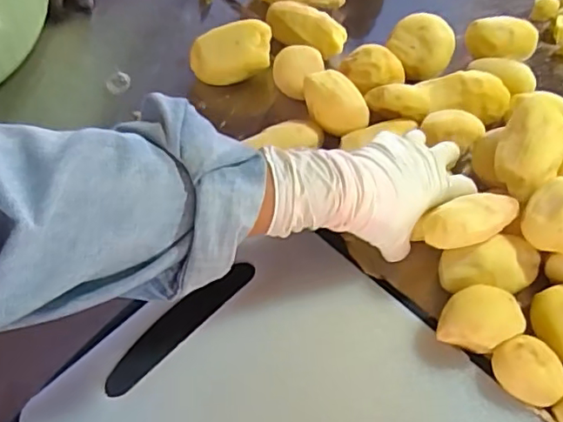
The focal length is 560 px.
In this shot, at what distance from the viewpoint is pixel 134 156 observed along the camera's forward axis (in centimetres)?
31.4

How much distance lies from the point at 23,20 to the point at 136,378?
1.359 ft

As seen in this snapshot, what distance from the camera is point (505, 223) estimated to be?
44.2 centimetres

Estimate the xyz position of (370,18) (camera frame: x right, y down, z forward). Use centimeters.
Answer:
(10.9, -23.6, 70.3)

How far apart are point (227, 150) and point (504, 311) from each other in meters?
0.23

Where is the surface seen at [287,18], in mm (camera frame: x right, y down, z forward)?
(7, -209, 624)

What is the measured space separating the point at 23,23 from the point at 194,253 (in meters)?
0.43

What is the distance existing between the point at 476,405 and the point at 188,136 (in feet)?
0.95

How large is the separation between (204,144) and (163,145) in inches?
0.95

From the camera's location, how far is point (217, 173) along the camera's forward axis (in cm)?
32.9

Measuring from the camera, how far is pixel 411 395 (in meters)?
0.42

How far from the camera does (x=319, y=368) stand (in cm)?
43.6

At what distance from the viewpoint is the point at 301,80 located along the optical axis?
1.914 feet

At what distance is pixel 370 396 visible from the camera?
42.1cm

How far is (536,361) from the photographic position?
41.0 centimetres

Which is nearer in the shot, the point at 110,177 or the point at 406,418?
the point at 110,177

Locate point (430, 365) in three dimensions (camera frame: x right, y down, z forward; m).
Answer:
(0.116, 0.120, 0.433)

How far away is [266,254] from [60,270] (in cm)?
22.2

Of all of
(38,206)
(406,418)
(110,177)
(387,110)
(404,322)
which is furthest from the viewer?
(387,110)

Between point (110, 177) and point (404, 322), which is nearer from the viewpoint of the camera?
point (110, 177)

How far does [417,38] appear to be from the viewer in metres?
0.60

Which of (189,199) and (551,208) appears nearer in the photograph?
(189,199)

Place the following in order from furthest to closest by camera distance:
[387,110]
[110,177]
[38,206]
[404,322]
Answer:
[387,110] → [404,322] → [110,177] → [38,206]
